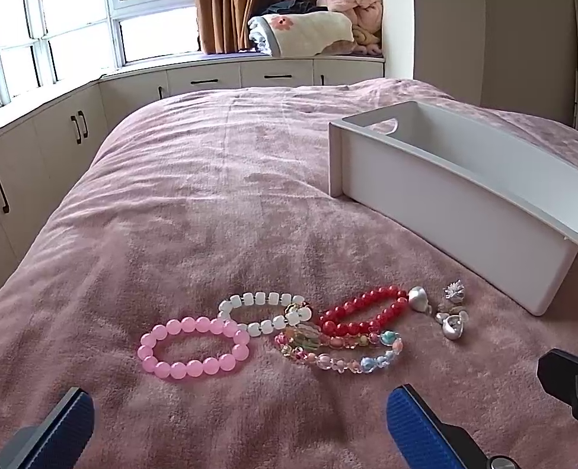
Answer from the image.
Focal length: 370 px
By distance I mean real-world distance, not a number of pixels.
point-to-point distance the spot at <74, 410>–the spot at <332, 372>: 0.19 m
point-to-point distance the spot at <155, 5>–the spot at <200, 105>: 1.75 m
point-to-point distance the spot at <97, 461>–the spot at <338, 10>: 1.98 m
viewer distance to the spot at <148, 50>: 2.08 m
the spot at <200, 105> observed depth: 0.76 m
